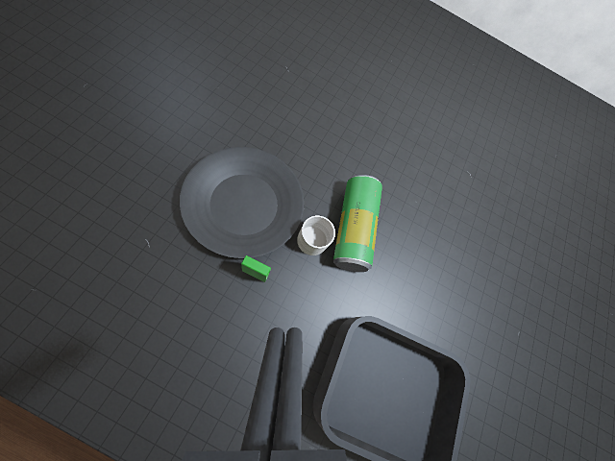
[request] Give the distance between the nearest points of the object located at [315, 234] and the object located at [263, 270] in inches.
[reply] 2 inches
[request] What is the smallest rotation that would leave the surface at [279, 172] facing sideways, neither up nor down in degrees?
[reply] 63°
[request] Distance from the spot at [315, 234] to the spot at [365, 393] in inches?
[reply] 9 inches
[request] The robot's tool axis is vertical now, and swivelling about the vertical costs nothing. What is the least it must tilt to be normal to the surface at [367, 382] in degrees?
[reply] 0°
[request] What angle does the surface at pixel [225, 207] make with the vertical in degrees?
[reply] 90°
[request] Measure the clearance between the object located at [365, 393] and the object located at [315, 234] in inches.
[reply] 4 inches
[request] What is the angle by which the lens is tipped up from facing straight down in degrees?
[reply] 21°
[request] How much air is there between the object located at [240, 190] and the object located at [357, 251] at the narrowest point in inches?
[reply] 2 inches
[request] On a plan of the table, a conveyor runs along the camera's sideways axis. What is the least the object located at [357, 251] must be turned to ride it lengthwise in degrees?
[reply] 78°
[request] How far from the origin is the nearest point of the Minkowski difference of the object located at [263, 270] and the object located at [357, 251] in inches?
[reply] 3 inches
